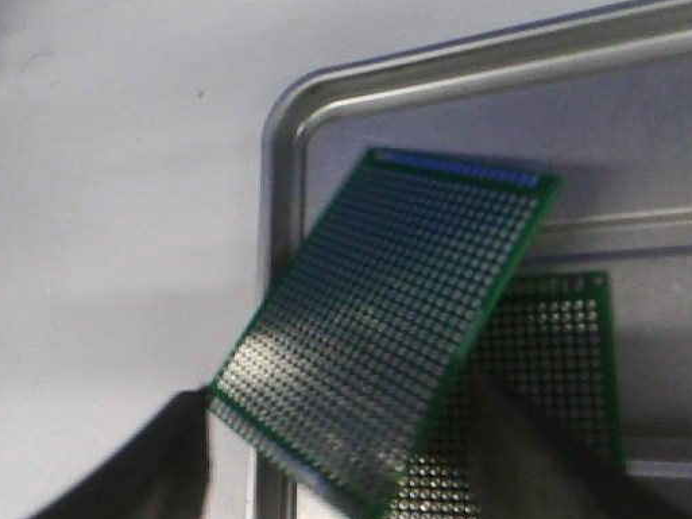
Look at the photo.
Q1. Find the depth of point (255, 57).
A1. 205 mm

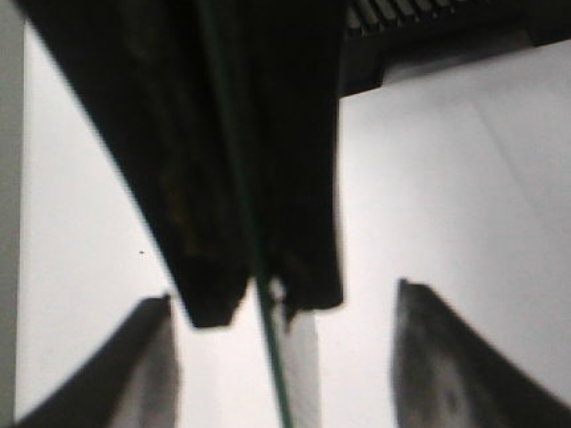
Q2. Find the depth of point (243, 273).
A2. 69 mm

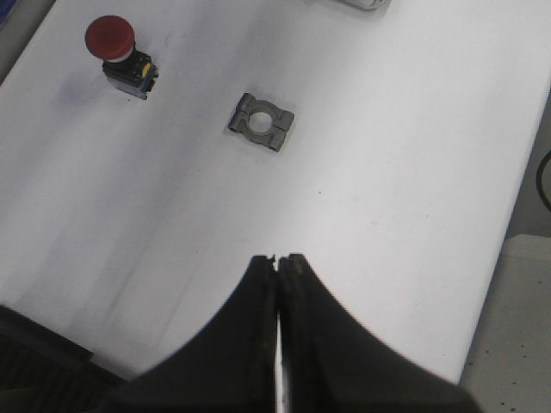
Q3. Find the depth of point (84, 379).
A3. 316 mm

